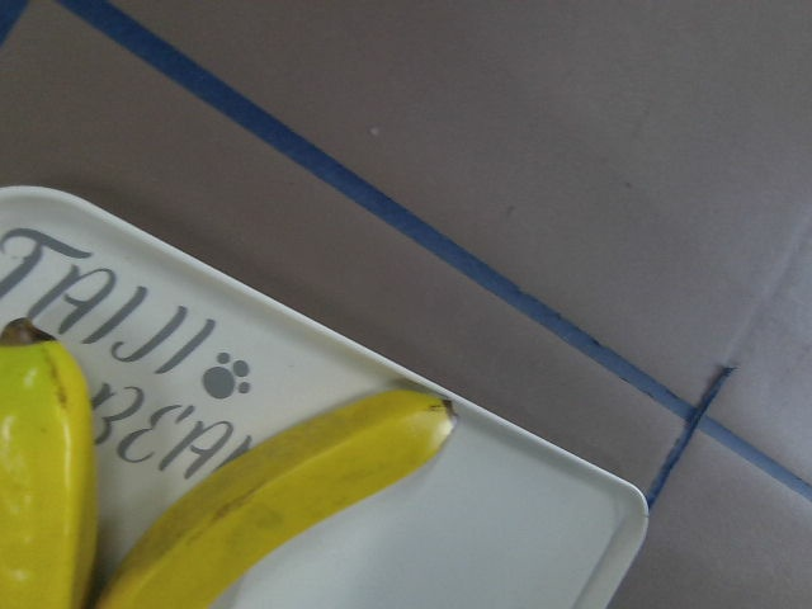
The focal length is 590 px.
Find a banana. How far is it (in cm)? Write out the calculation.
Position in the image: (334, 459)
Opposite edges: (241, 456), (293, 535)
Apparent span = √((293 - 241)² + (535 - 456)²) = 95 px
Physical span ≈ 3.9 cm
Depth = focal length × physical span / apparent span = 590 × 3.9 / 95 = 24.2 cm
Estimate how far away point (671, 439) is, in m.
0.365
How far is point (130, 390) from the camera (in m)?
0.230
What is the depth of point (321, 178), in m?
0.244
